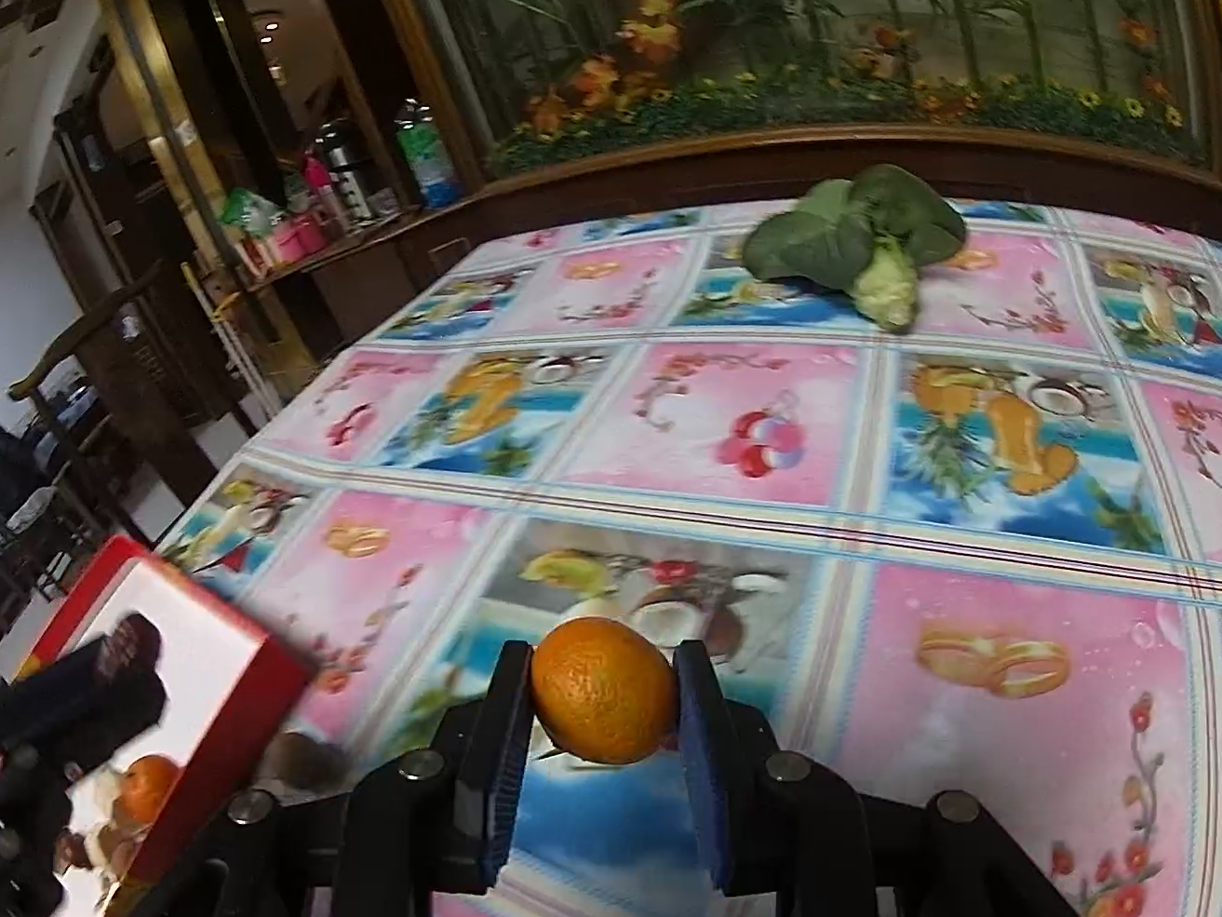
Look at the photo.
Does a 2 inches opening suffice to grasp the orange @ (603, 689) across its width? True or false? -> true
